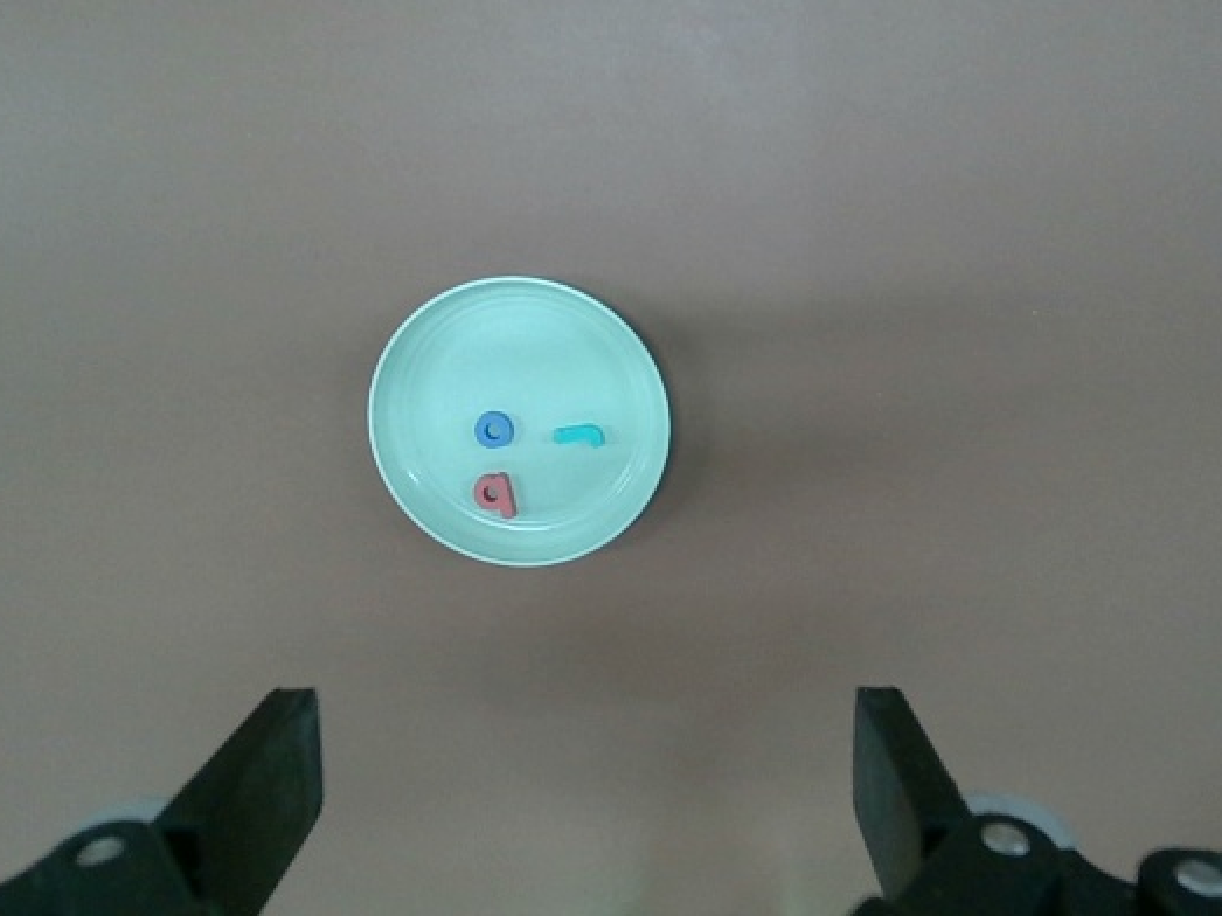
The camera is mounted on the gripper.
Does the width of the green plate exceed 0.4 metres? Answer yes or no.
No.
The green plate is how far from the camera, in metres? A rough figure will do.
0.60 metres.
